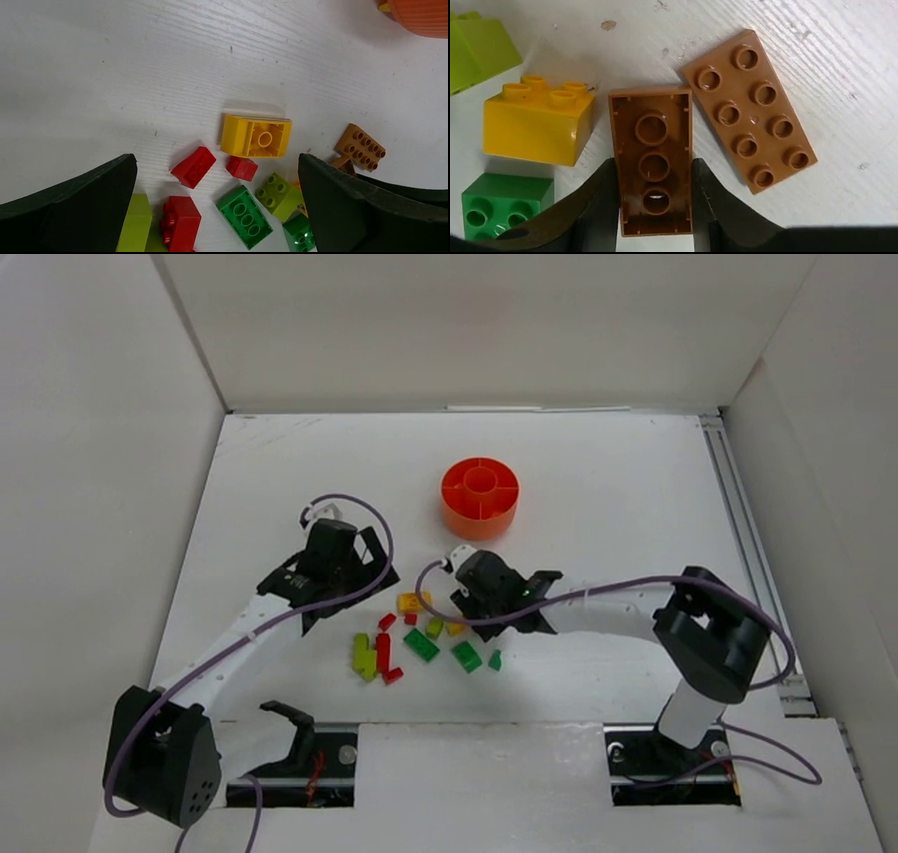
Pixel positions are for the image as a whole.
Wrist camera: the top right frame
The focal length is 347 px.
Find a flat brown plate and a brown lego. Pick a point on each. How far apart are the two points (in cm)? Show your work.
Flat brown plate: at (748, 111), depth ≈ 14.0 cm
Brown lego: at (650, 128), depth ≈ 13.9 cm
Offset across the image ≈ 4.0 cm
Depth offset = 14.0 − 13.9 = 0.1 cm
Total distance = √(offset across the image² + depth offset²) = √(4.0² + 0.1²) = 4.0 cm
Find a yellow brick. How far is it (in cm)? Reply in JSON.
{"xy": [538, 123], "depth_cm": 11.5}
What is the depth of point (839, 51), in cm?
14.2
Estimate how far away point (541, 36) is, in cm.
13.6
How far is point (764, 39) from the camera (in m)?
0.139
